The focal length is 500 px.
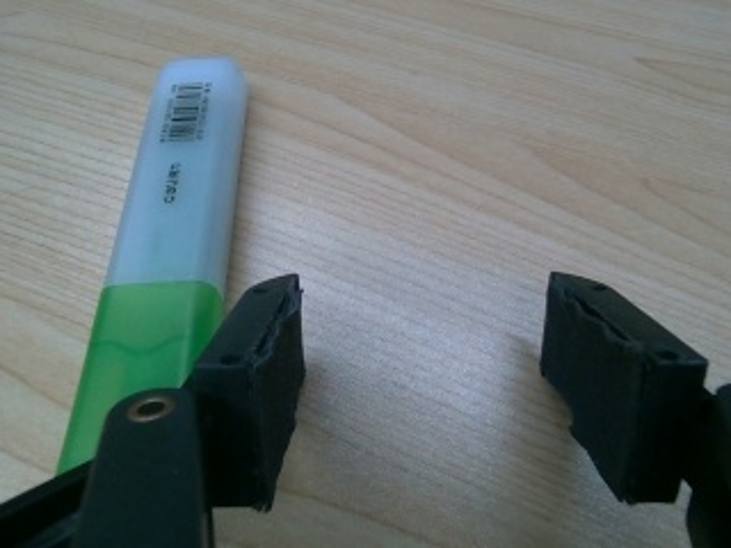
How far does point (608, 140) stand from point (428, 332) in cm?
8.4

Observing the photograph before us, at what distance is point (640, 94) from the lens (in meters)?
0.155

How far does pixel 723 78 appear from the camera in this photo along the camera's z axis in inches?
6.27

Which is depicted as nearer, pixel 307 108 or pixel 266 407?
pixel 266 407

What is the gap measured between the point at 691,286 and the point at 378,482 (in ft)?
0.293

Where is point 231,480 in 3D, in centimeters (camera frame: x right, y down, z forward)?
(-1.8, 2.8, 6.8)

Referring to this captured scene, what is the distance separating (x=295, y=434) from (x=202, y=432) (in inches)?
1.59

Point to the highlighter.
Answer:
(165, 240)

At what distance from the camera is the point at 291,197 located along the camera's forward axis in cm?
13.6

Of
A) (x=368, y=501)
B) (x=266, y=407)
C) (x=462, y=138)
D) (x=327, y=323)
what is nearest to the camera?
(x=266, y=407)

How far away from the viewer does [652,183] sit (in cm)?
13.6

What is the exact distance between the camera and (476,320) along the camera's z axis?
116mm

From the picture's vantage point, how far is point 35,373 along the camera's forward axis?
0.111 meters

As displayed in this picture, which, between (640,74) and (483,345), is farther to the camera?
(640,74)

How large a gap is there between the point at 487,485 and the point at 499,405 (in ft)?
0.054

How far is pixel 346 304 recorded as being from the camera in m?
0.119

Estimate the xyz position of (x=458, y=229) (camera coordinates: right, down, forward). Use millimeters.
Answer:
(24, -12, 129)

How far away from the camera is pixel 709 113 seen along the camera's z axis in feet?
0.495
